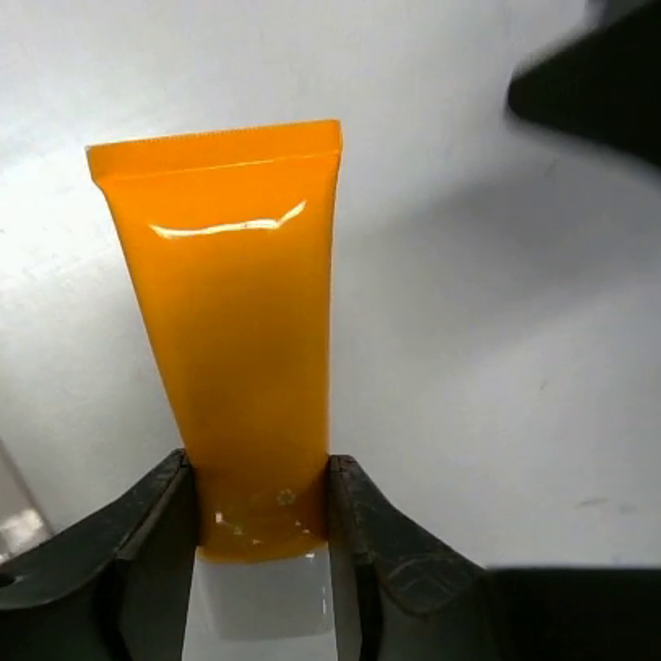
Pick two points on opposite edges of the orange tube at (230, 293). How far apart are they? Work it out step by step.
Actual span ≈ 8.9 cm
Opposite edges: (213, 134), (259, 559)
Apparent span = √((259 − 213)² + (559 − 134)²) = 427 px
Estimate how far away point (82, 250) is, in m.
0.247
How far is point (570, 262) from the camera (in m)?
0.300
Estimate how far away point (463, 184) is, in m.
0.281
